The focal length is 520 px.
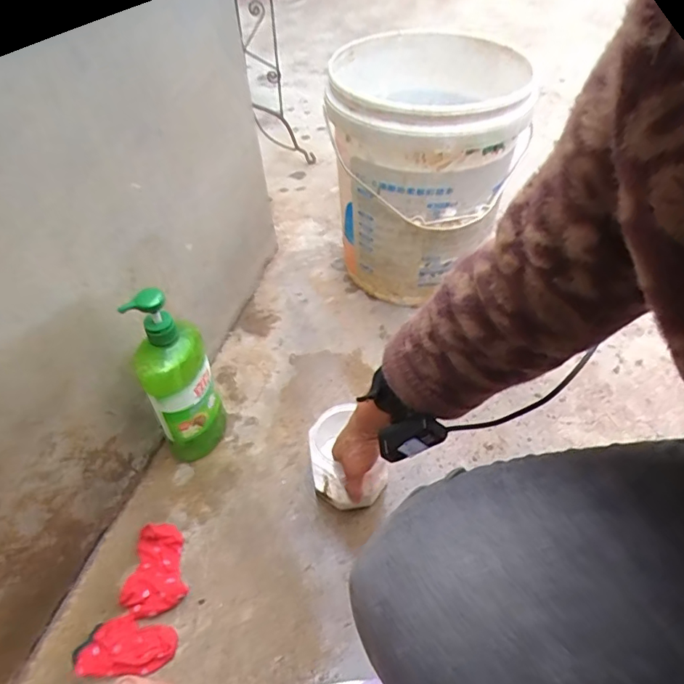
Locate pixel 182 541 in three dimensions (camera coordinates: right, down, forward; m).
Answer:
(-0.199, 0.249, 0.649)

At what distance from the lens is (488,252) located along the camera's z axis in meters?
0.376

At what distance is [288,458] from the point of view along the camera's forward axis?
2.403 ft

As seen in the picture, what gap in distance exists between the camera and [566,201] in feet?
0.891

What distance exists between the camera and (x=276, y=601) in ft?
1.984

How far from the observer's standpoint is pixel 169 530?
64.5 centimetres

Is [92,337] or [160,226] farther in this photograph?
[160,226]

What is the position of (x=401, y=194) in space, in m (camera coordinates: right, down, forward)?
(0.087, -0.213, 0.754)

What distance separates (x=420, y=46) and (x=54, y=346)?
727mm

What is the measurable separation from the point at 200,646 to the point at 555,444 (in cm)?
52.4

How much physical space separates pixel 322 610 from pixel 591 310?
18.34 inches

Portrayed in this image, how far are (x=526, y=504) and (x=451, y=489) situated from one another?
4.2 centimetres

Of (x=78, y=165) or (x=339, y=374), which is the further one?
(x=339, y=374)

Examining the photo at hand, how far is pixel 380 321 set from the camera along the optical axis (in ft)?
2.947

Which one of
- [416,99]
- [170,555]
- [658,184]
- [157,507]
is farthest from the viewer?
[416,99]

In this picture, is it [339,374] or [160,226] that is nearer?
[160,226]

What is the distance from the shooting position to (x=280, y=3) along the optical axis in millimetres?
2040

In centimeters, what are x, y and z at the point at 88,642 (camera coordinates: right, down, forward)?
(-27.8, 33.0, 57.2)

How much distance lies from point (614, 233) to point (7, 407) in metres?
0.528

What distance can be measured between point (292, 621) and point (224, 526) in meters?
0.148

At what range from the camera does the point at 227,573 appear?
24.80 inches

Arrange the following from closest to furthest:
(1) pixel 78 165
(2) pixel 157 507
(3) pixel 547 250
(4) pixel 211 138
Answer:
(3) pixel 547 250 < (1) pixel 78 165 < (2) pixel 157 507 < (4) pixel 211 138

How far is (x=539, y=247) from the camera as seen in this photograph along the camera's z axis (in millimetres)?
303
